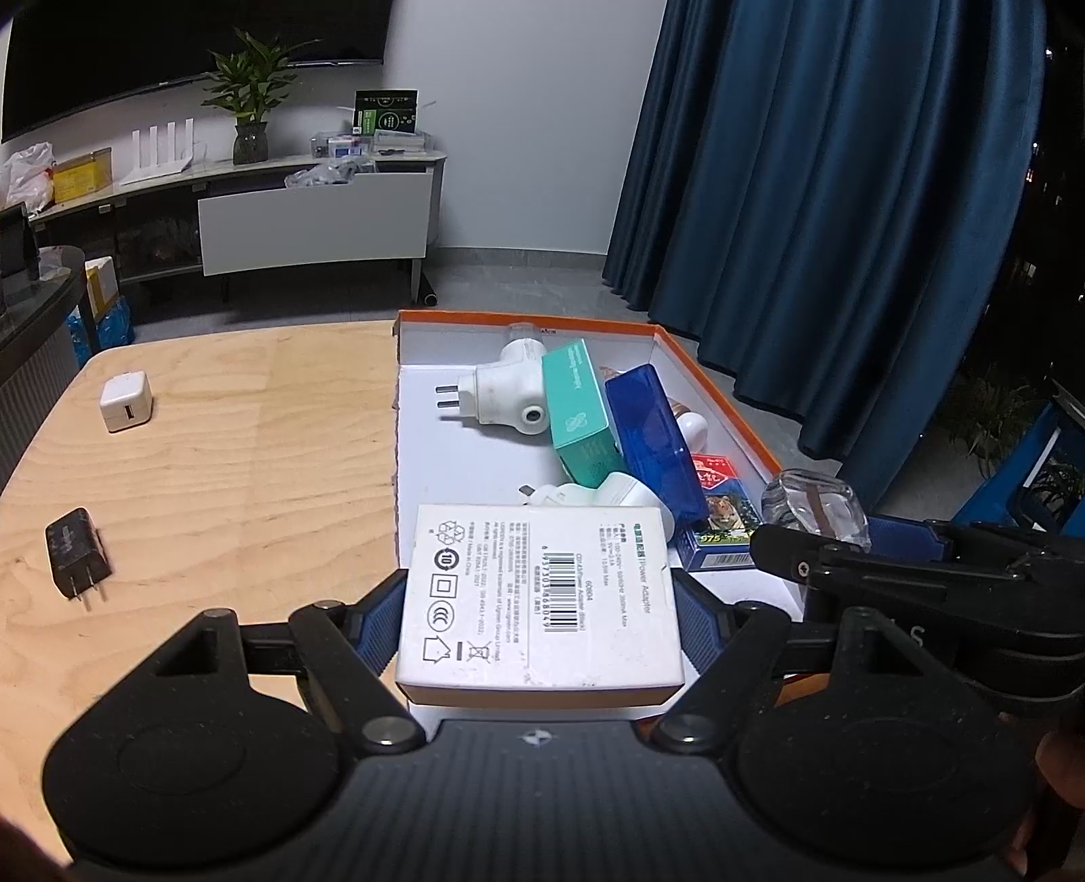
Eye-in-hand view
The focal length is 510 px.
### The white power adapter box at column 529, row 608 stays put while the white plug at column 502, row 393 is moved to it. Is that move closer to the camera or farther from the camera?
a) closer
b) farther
a

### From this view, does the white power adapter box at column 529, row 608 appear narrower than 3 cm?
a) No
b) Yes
a

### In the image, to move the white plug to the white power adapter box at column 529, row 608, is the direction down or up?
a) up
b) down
b

